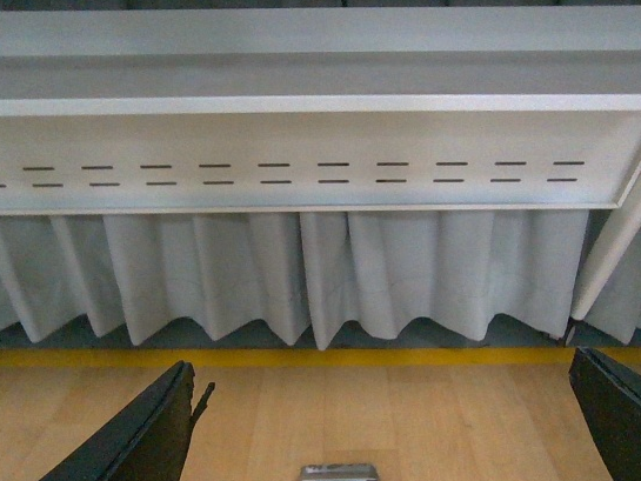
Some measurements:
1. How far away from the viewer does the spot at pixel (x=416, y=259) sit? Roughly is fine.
87 cm from the camera.
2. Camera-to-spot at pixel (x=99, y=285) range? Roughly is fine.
Estimated at 88 cm.
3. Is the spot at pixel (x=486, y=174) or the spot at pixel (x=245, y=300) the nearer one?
That's the spot at pixel (x=486, y=174).
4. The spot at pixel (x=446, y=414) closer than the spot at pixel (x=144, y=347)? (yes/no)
yes
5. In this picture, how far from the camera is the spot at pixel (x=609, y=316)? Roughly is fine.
I'd say 88 cm.
